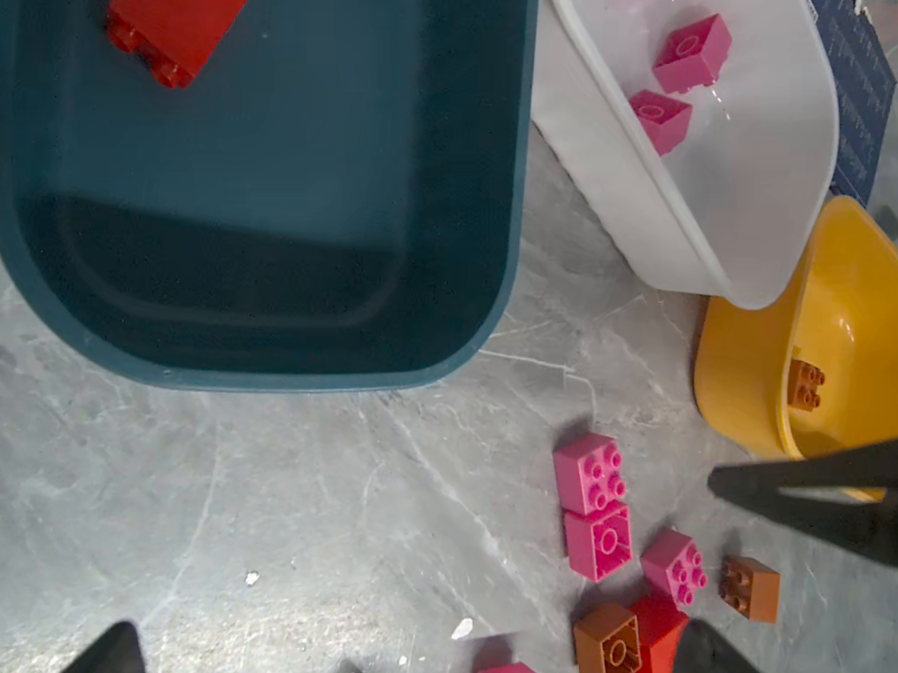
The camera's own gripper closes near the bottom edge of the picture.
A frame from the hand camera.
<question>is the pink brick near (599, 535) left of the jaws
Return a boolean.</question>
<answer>false</answer>
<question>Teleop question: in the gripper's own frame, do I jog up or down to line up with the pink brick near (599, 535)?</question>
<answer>down</answer>
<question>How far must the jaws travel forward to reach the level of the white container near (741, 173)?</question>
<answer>32.2 centimeters</answer>
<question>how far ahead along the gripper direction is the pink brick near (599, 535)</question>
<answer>17.4 centimeters</answer>
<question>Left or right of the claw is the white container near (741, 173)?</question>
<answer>right</answer>
